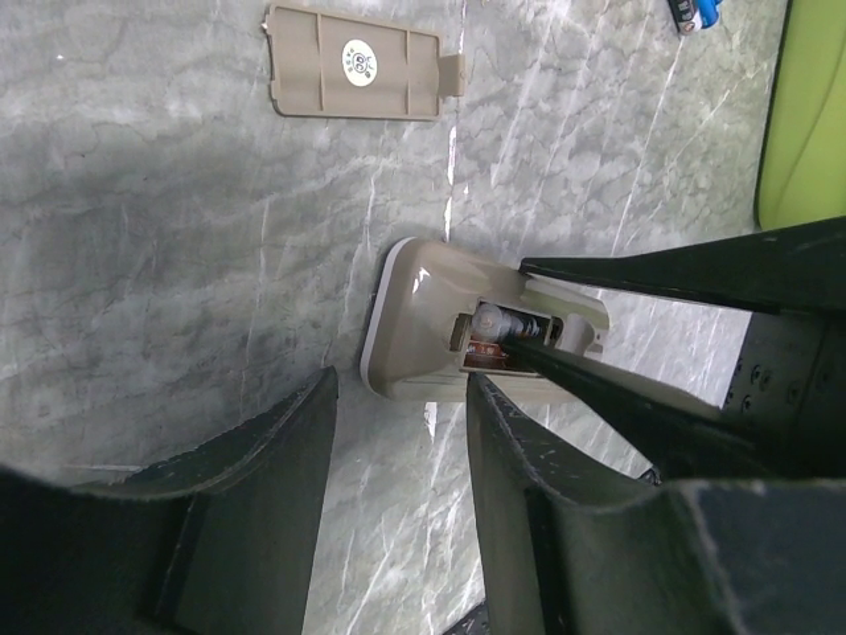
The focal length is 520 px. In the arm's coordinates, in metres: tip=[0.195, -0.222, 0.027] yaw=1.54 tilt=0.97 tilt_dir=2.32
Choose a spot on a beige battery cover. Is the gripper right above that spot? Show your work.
Beige battery cover: pixel (341, 65)
Spot straight below the gripper: (392, 379)
Error right in the picture ≈ -0.008 m
Error up in the picture ≈ 0.085 m
Picture right, in the arm's axes = (cos(yaw), sin(yaw)) = (cos(1.54), sin(1.54)) = (0.031, 1.000)
Picture up, in the arm's axes = (-sin(yaw), cos(yaw)) = (-1.000, 0.031)
Move = error right * picture right + error up * picture up = -0.008 * (0.031, 1.000) + 0.085 * (-1.000, 0.031) = (-0.085, -0.005) m
Goal = tip + move = (0.195, -0.222) + (-0.085, -0.005) = (0.110, -0.227) m
Distance to move = sqrt((-0.085)^2 + (-0.005)^2) = 0.085 m
Lined up (within 0.02 m)? 0.085 >= 0.02, so no
